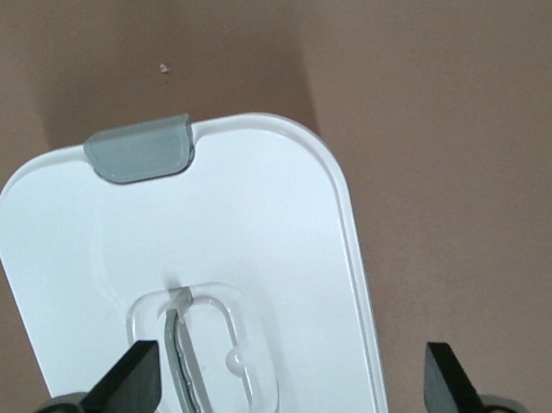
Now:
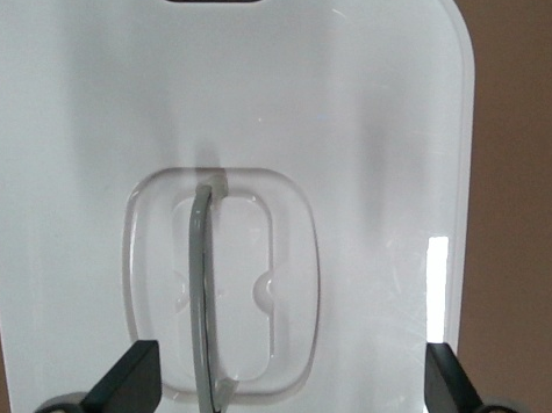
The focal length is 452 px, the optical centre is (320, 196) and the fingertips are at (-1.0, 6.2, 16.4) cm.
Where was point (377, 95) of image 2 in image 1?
[278, 222]
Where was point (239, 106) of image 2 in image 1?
[186, 244]
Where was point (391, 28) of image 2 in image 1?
[277, 172]
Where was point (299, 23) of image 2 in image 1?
[213, 182]
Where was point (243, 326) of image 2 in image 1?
[225, 387]
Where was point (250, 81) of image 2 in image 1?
[189, 227]
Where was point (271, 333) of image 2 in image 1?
[246, 388]
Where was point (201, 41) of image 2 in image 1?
[149, 206]
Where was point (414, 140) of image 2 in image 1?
[312, 248]
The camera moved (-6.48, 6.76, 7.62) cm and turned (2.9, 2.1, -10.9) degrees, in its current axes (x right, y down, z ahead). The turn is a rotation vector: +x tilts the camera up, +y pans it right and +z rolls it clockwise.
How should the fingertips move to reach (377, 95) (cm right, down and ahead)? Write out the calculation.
Match in image 1: (278, 222)
Lens distortion: small
Without the rotation = (278, 222) rotated by (-2.9, -2.1, 10.9) degrees = (255, 235)
Shift in y = 235 - 95 = 140 px
Pixels from centre = 235 - 196 = 39 px
Depth = (focal length × move down - pixels from centre × move ahead) / shift = (452 × 6.76 - 39 × 7.62) / 140 = (3055.52 - 297.18) / 140 = 2758.34 / 140 = 19.7 cm
Right of the camera = (x - centre x) × depth / focal length = (377 - 320) × 19.7 / 452 = 2.5 cm
Down from the camera = (y - centre y) × depth / focal length = (95 - 196) × 19.7 / 452 = -4.4 cm
Offset = (right, down, depth) - fingertips = (2.5, -4.4, 19.7) - (-1.0, 6.2, 16.4) = (3.5, -10.6, 3.3) cm
Would closing now pinch that exact spot? no
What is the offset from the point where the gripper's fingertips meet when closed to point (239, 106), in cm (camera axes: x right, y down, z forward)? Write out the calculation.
Match in image 1: (186, 244)
Lens distortion: small
Without the rotation = (186, 244) rotated by (-2.9, -2.1, 10.9) degrees = (158, 240)
Shift in y = 240 - 106 = 134 px
Pixels from centre = 240 - 196 = 44 px
Depth = (focal length × move down - pixels from centre × move ahead) / shift = (452 × 6.76 - 44 × 7.62) / 134 = (3055.52 - 335.28) / 134 = 2720.24 / 134 = 20.3 cm
Right of the camera = (x - centre x) × depth / focal length = (239 - 320) × 20.3 / 452 = -3.6 cm
Down from the camera = (y - centre y) × depth / focal length = (106 - 196) × 20.3 / 452 = -4.0 cm
Offset = (right, down, depth) - fingertips = (-3.6, -4.0, 20.3) - (-1.0, 6.2, 16.4) = (-2.6, -10.2, 3.9) cm
Would closing now pinch that exact spot? no
